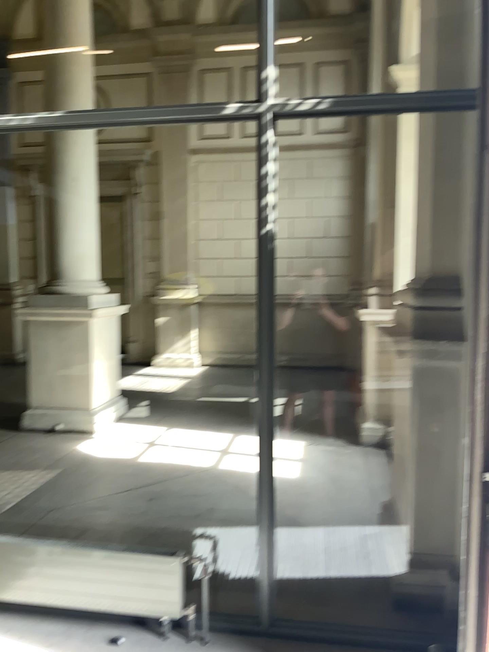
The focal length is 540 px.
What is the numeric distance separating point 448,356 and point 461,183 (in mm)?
813

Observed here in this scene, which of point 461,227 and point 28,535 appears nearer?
point 461,227

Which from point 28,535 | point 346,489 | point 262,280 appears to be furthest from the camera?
point 346,489

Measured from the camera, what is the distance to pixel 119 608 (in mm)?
2492

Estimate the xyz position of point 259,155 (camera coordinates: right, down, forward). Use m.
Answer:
(0.07, -0.70, 2.32)

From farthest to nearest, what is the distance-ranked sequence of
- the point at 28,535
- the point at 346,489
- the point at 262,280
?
the point at 346,489 > the point at 28,535 > the point at 262,280

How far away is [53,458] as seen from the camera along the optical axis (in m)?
4.73

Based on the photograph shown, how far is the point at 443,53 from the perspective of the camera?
2.73m

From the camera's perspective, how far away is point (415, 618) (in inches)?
97.6

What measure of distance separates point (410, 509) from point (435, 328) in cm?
90

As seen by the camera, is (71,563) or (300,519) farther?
(300,519)

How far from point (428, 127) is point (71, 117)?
1.88 m

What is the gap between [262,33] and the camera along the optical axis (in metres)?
2.30

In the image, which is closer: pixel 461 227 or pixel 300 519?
pixel 461 227

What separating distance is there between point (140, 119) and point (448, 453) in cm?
211

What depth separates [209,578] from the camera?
2.90 metres

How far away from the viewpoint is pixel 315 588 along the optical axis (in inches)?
109

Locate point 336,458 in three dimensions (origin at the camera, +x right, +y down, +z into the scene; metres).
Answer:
(0.83, 1.25, 4.87)

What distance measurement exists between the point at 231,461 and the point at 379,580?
2018 millimetres

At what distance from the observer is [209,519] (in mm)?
3562

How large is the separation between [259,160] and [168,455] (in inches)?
126

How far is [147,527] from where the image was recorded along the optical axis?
348 cm

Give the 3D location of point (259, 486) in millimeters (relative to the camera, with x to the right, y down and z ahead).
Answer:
(100, 1028, 3330)
